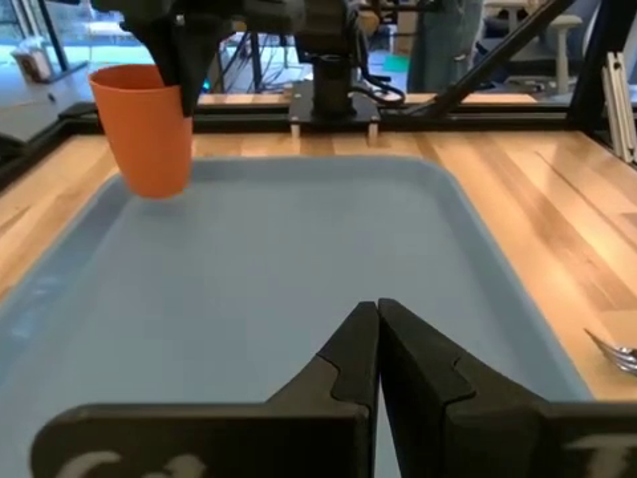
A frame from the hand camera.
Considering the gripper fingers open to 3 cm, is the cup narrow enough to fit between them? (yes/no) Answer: No.
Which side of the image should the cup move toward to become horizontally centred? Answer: right
